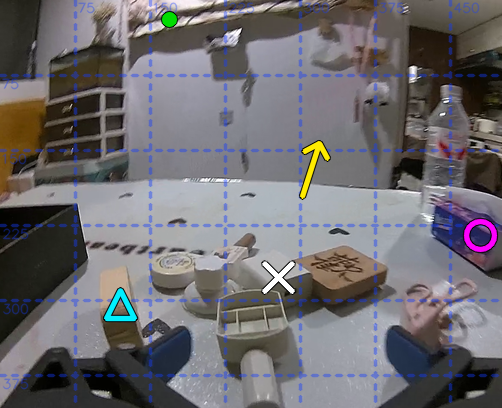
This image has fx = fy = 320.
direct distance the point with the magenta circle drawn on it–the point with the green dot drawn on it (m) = 1.269
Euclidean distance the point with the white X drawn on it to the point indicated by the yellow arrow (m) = 0.986
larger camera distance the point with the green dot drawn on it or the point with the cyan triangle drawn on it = point with the green dot drawn on it
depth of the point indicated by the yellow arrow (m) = 1.161
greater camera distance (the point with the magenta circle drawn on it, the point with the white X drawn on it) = point with the magenta circle drawn on it
